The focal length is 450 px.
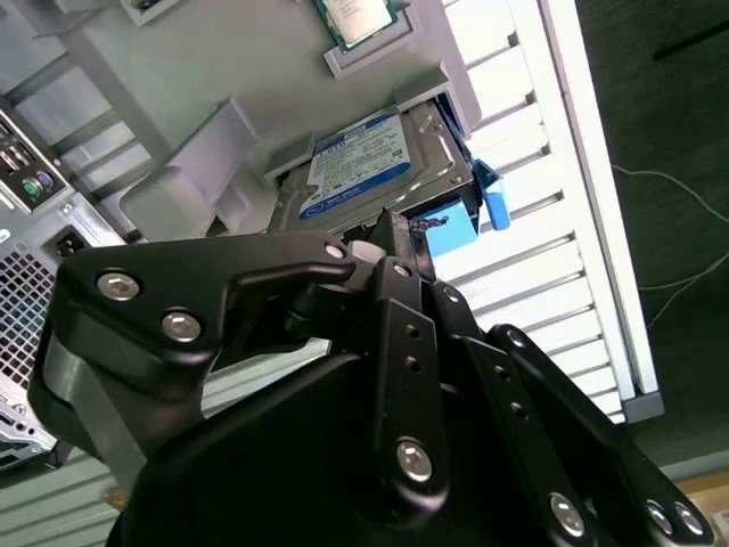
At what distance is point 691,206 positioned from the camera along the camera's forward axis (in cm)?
126.1

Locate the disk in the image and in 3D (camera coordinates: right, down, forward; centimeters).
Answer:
(376,165), at (0.6, -5.1, 21.9)

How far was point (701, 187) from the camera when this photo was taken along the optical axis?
122.9 cm

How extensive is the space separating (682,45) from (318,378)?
132.8 cm

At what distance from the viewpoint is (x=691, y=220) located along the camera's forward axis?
4.209 feet

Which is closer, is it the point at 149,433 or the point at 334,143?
the point at 149,433

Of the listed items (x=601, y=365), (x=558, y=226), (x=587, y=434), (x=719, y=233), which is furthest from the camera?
(x=719, y=233)

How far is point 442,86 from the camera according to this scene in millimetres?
254

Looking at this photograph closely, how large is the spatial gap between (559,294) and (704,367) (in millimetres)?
1602

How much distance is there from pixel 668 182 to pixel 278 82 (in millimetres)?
1293

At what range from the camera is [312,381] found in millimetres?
80

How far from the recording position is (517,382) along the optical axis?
0.304 feet

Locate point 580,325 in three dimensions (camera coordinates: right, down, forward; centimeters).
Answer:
(19.9, 5.0, 41.0)

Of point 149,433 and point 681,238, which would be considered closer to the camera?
point 149,433

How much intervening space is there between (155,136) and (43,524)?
0.601 metres

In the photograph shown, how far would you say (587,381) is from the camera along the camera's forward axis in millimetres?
451

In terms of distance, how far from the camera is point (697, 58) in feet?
3.447

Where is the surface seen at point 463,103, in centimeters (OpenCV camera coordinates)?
(6.6, -11.0, 29.6)
